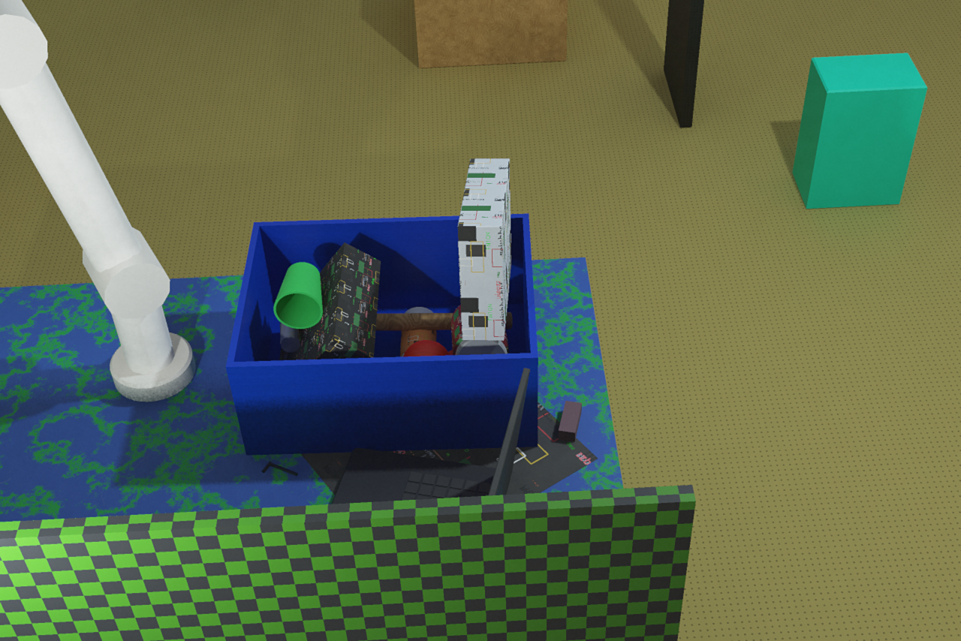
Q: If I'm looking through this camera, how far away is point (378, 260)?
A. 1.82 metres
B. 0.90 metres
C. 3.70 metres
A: A
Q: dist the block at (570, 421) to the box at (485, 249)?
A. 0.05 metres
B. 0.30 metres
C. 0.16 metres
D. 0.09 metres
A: B
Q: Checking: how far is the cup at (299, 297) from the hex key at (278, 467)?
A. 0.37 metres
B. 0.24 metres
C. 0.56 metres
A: B
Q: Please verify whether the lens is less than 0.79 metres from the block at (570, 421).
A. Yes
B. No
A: B
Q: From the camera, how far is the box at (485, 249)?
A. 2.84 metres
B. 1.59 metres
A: B
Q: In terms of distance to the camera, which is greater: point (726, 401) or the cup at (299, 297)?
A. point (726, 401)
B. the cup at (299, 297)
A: A
